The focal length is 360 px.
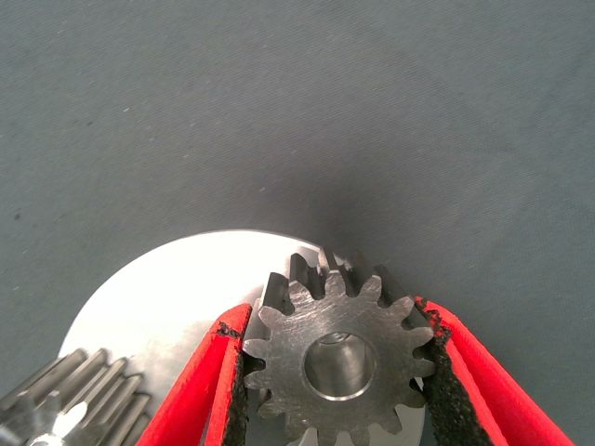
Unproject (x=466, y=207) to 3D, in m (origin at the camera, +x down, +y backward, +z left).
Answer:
(-0.004, -0.131, -0.060)

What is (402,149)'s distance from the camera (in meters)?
0.126

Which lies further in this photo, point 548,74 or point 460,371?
point 548,74

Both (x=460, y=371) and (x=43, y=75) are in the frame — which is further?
(x=43, y=75)

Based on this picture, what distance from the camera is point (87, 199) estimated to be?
122 mm

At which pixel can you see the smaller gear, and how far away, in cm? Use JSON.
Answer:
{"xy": [338, 367], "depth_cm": 8.2}

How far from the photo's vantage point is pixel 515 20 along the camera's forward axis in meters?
0.122

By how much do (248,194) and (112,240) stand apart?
0.050m

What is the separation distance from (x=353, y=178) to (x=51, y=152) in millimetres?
104

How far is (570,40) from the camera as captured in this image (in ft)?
0.408

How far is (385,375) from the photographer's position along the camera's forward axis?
7.6cm

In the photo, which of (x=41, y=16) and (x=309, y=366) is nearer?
(x=309, y=366)

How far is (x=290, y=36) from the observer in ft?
0.390

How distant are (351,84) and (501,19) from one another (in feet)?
0.186

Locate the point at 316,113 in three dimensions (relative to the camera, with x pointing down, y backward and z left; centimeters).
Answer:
(-3.6, -12.3, -0.5)

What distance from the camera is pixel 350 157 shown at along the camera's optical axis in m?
0.126

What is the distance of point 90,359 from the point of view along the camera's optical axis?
0.383 ft

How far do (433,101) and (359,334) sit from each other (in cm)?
8.9
